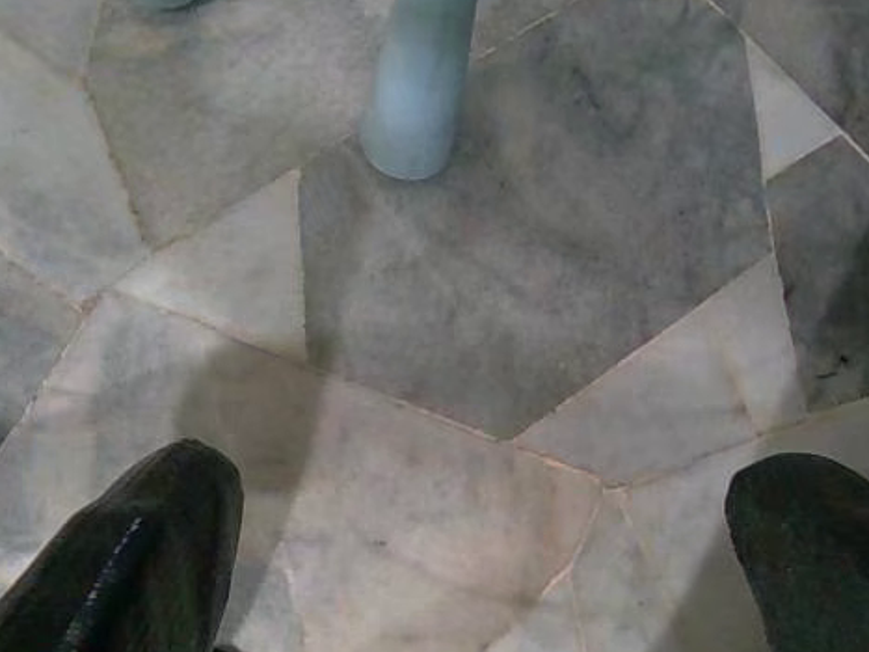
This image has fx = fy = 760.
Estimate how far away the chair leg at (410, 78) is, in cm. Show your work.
Real size ≈ 6.9 cm
Edge pixels: (375, 72), (463, 88)
Size in pixels = √((463 - 375)² + (88 - 72)²) = 89 px
Distance from the camera = focal length × real size / size in pixels = 760 × 6.9 / 89 = 58.9 cm
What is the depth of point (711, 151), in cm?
72.0
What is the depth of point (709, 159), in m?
0.719
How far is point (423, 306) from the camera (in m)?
0.665
